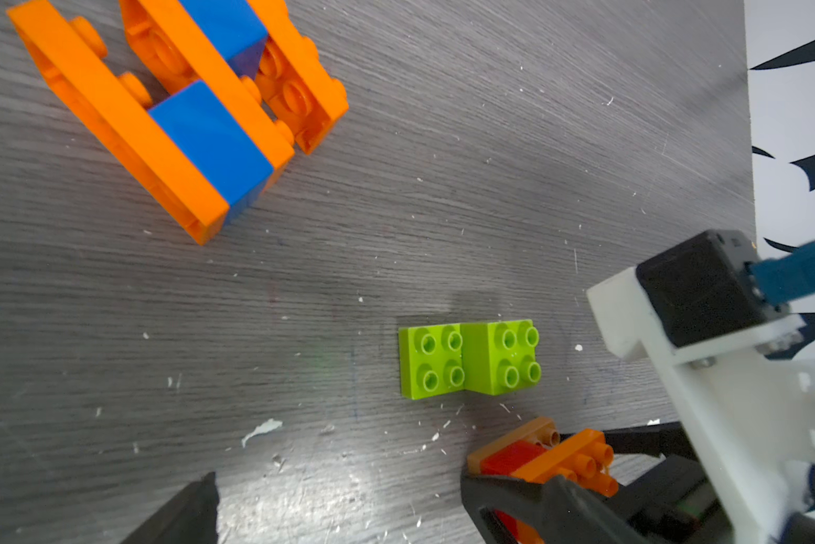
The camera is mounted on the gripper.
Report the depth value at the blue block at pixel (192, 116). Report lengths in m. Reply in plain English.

The blue block at pixel (192, 116) sits about 0.105 meters away.

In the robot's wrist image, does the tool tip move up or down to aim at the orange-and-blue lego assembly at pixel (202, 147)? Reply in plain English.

Up from the camera's view.

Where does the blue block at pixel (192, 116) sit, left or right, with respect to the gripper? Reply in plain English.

Left, no doubt.

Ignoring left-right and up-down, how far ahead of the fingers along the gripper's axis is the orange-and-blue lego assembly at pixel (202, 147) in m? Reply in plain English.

I'd say 0.052 meters.

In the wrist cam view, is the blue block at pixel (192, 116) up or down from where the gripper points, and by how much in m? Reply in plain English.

Shift 0.087 meters up to line up.

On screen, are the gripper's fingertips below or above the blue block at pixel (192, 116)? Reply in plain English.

The gripper's fingertips appear below the blue block at pixel (192, 116) in the picture.

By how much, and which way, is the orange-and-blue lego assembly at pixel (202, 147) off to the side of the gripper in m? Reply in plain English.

It comes to 0.051 meters left.

